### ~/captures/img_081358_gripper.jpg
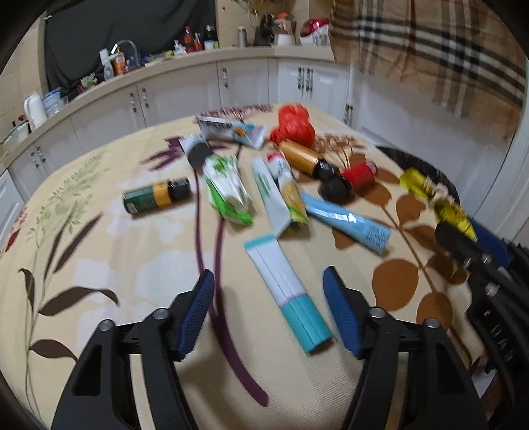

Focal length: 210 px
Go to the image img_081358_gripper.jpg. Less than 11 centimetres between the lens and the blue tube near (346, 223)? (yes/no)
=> no
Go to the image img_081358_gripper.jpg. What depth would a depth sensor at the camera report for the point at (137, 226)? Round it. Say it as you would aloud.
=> seventeen centimetres
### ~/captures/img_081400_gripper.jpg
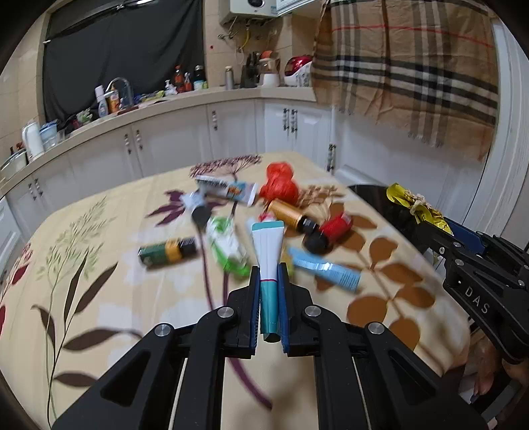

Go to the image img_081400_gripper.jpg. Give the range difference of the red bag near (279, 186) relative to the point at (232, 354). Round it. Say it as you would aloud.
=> twenty-one centimetres
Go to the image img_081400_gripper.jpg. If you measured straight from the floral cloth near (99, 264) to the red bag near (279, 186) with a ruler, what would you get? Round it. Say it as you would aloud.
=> twenty-eight centimetres
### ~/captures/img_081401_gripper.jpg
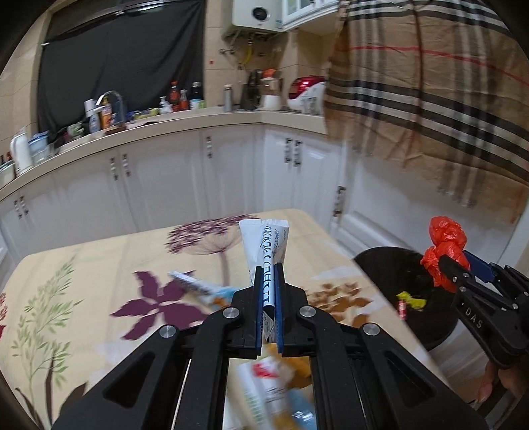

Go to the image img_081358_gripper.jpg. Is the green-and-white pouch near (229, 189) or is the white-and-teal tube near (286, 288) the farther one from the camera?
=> the green-and-white pouch
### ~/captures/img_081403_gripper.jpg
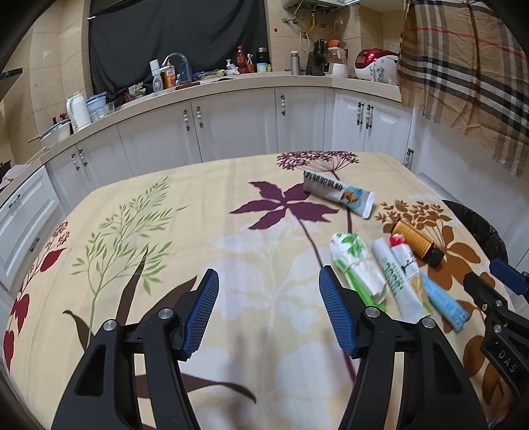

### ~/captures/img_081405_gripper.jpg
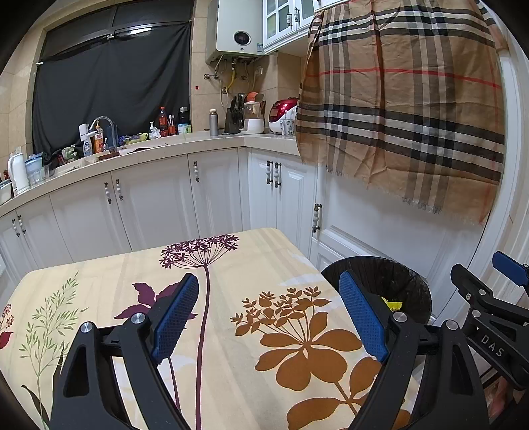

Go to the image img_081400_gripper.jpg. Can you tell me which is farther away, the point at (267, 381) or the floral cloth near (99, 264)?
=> the floral cloth near (99, 264)
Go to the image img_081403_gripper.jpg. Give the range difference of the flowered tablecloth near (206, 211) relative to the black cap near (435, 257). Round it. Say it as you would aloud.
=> twelve centimetres
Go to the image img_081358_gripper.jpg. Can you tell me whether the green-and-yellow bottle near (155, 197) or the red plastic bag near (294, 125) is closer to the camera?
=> the green-and-yellow bottle
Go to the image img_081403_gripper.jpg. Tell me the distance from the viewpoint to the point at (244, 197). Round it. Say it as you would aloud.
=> twenty-nine centimetres
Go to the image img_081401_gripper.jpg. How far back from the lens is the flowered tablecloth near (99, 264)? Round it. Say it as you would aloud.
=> twenty-six centimetres
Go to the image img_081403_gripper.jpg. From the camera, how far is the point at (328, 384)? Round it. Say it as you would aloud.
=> ten centimetres
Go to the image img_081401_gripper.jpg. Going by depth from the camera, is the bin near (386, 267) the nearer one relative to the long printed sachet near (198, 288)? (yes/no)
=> no
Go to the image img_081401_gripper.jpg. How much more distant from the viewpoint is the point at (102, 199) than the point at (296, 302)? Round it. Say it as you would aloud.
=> seventy-four centimetres
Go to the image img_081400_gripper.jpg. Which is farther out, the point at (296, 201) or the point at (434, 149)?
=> the point at (434, 149)
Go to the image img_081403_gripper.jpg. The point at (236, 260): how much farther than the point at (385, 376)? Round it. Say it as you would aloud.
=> sixteen centimetres
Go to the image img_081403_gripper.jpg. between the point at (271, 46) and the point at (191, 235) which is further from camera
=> the point at (271, 46)
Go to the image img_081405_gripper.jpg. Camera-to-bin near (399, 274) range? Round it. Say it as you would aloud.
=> forty-three centimetres
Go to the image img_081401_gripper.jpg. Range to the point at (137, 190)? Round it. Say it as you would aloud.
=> ninety-one centimetres
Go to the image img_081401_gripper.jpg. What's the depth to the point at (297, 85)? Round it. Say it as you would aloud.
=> ninety-eight centimetres
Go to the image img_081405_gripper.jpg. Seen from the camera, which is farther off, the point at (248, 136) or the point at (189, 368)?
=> the point at (248, 136)
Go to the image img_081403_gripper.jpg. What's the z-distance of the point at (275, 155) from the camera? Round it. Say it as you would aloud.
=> forty-one centimetres
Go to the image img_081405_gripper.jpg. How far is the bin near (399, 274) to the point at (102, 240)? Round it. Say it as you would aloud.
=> one hundred thirty-five centimetres
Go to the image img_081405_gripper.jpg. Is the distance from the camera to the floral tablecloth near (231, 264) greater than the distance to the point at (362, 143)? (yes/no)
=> no
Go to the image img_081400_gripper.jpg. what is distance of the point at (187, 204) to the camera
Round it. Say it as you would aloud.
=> thirty centimetres
